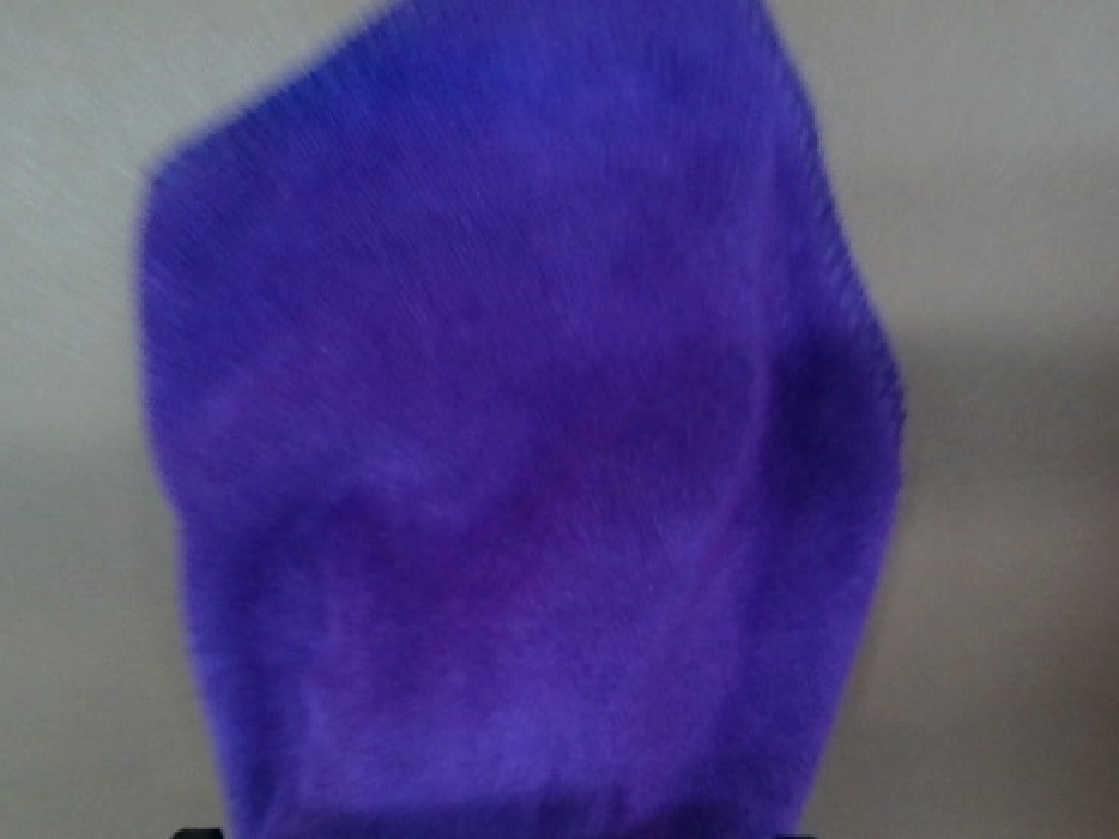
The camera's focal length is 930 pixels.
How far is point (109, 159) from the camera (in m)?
0.159
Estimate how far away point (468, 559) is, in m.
0.164
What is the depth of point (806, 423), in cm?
15.8
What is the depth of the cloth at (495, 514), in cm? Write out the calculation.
Physical size ≈ 12.9 cm
Edge pixels: (179, 522), (893, 505)
Apparent size = sqrt((893 - 179)^2 + (522 - 505)^2) = 714 px
Distance from the camera = focal length * physical size / apparent size = 930 * 12.9 / 714 = 16.8 cm
